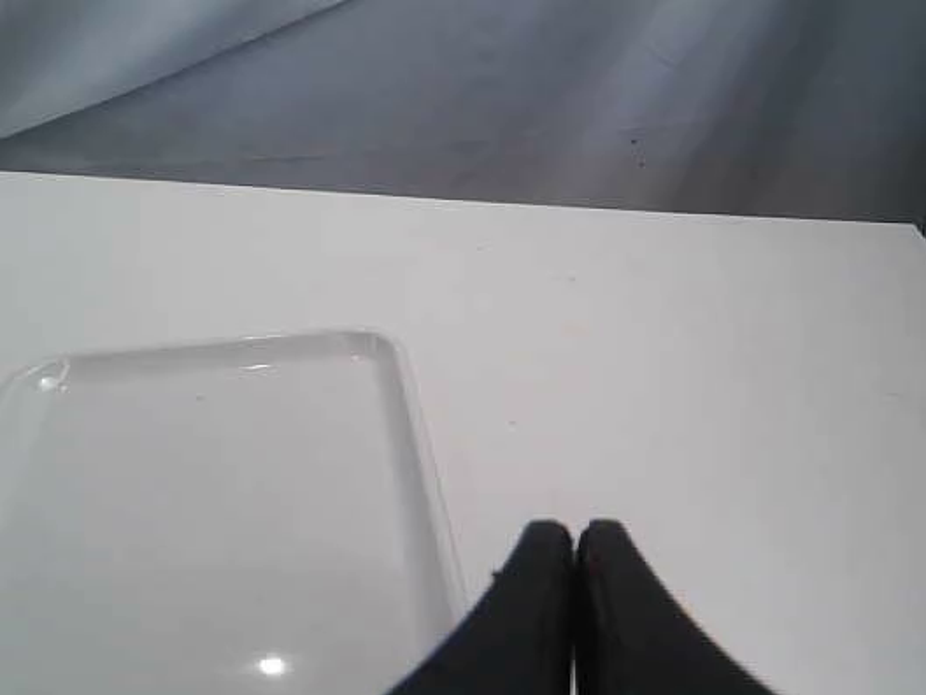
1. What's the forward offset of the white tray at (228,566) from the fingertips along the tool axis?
207 millimeters.
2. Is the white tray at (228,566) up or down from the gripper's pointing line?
Down.
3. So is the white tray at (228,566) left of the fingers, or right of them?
Left.
